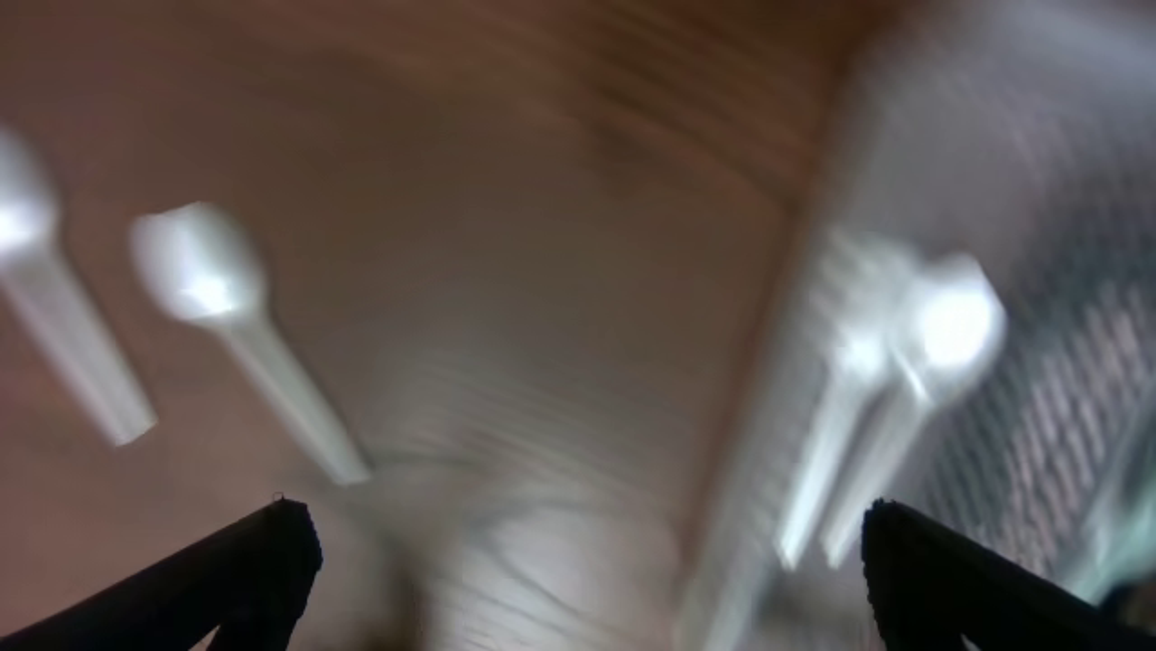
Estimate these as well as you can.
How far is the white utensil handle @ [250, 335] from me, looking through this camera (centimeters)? 30.9 cm
